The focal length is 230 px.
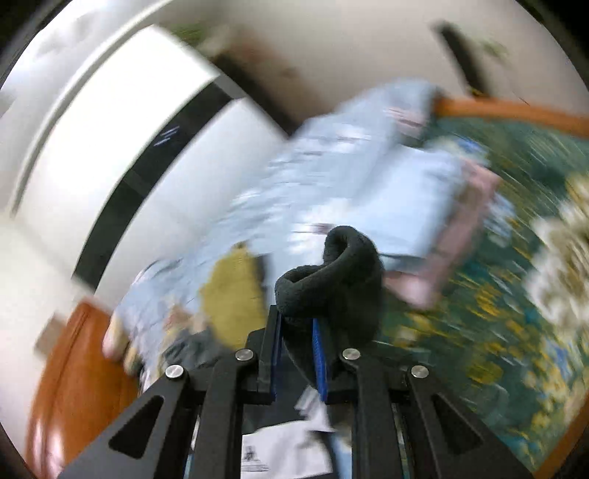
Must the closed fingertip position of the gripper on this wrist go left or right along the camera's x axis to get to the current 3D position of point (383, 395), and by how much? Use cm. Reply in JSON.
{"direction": "right", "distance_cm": 2.5}

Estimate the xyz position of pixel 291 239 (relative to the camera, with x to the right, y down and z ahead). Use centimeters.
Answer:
(-0.7, -4.0, 63.0)

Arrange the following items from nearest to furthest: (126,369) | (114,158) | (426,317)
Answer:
(426,317) → (126,369) → (114,158)

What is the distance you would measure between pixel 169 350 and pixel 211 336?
184mm

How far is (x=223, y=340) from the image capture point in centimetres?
47.6

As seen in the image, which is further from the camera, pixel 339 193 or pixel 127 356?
pixel 127 356

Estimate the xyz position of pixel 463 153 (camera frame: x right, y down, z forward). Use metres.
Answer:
(0.418, -0.247, 0.398)

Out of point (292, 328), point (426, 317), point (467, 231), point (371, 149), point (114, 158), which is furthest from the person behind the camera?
point (114, 158)

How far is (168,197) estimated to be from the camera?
150.9cm

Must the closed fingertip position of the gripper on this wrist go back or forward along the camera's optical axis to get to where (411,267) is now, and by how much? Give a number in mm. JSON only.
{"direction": "forward", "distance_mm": 153}

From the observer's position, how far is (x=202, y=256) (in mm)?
1200

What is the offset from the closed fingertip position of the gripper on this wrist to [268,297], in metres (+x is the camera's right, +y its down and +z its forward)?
(-0.064, 0.071, 0.416)

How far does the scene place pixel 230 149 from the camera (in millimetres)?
1581

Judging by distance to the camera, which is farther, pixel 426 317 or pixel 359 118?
pixel 359 118

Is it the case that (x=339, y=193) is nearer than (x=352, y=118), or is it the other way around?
(x=339, y=193)

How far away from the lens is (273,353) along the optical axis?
7.9cm

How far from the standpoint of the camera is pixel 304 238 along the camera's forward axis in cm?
58.6

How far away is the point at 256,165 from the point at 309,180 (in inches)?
43.68

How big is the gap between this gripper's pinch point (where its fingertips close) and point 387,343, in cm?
28.1

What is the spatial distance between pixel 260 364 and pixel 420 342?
0.320m

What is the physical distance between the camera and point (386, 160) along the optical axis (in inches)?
20.10

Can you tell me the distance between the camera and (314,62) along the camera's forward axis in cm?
184.3

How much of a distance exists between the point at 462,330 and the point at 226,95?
1.946m

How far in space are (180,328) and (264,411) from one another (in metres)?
0.447

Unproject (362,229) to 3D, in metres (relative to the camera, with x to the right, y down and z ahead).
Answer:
(0.105, -0.037, 0.337)

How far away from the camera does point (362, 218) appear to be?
34.9 cm

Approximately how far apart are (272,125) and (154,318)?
1628 mm
